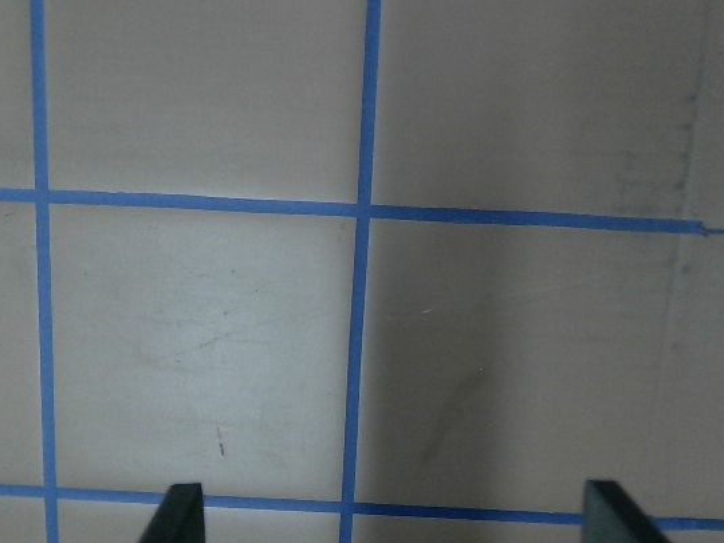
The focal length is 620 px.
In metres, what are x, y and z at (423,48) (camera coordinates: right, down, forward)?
(0.043, -0.159, 0.441)

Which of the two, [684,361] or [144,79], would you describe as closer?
[144,79]

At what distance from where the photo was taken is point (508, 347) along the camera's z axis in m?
0.48

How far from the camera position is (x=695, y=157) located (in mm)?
455

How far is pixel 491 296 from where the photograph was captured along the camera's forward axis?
0.47m

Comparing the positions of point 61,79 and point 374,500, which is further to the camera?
point 374,500

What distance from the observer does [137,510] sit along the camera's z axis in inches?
19.78

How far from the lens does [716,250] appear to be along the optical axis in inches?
18.37

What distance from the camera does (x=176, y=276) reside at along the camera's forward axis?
47.0cm

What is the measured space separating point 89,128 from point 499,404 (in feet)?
1.22

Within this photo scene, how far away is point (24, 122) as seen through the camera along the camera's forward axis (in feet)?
1.48

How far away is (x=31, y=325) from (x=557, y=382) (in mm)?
410

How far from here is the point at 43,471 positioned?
497 mm

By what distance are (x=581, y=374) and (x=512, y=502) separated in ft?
0.39

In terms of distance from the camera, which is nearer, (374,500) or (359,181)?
(359,181)

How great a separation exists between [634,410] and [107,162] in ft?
1.46

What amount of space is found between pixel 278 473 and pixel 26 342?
8.76 inches

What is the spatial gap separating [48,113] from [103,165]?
5.4 cm

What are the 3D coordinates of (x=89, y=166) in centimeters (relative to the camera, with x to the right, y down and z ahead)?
(-20.2, -7.7, 45.5)

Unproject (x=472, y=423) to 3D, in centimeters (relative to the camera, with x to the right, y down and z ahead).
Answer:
(8.7, 11.9, 49.0)

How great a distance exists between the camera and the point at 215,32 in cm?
43.9
